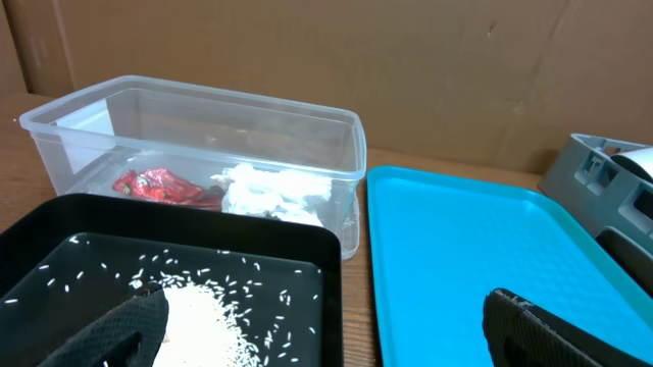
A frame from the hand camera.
- Distance of the point at (50, 295) from camera < 15 inches?
- Yes
- Range to the point at (363, 139)? A rough figure will do.
- 15 inches
- Find which of the point at (581, 62) and the point at (504, 322) lies farther from the camera.
- The point at (581, 62)
- What is the Euclidean distance between the point at (488, 141) and the point at (363, 139)? A rough figure will do.
- 14 inches
